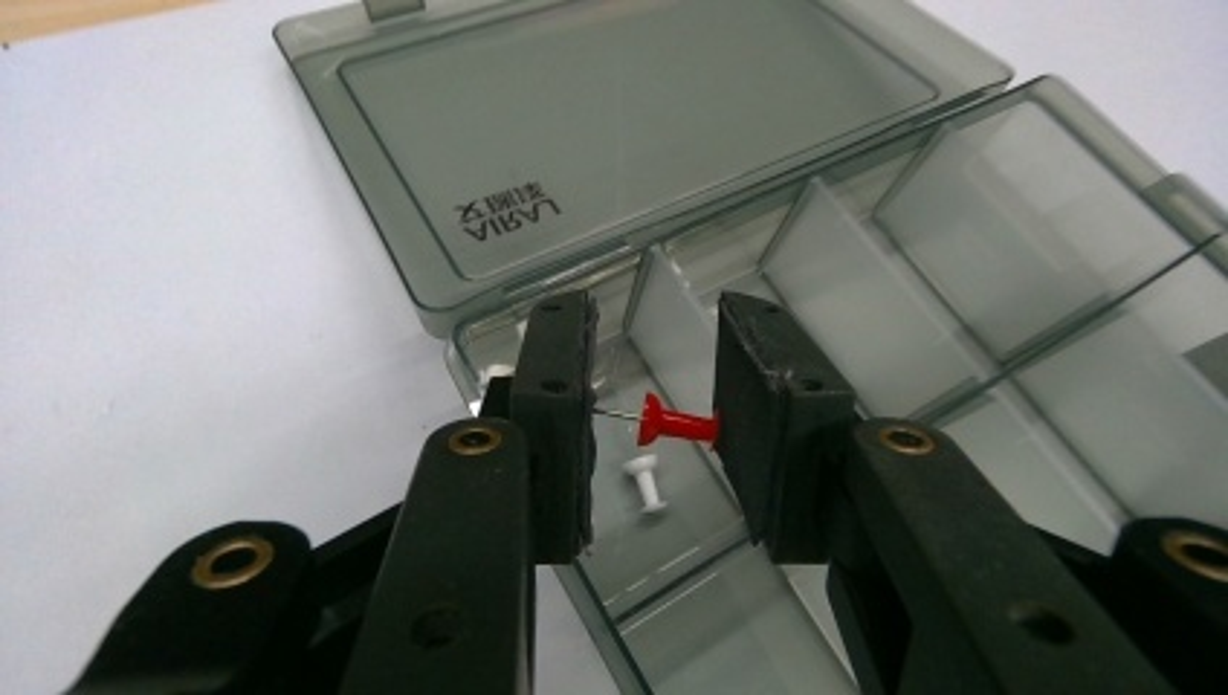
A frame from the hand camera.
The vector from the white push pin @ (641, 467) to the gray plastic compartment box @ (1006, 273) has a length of 116 millimeters.
